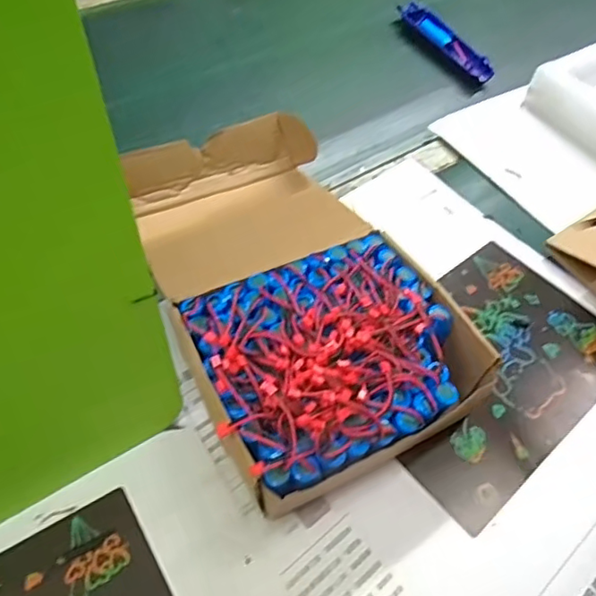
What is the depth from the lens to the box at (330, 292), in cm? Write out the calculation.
Edges: (223, 127), (390, 461)
Real span across the line of sight ≈ 27.1 cm
Apparent span = √((390 - 223)² + (461 - 127)²) = 373 px
Focal length ≈ 570 px
Depth = focal length × real span / apparent span = 570 × 27.1 / 373 = 41.4 cm
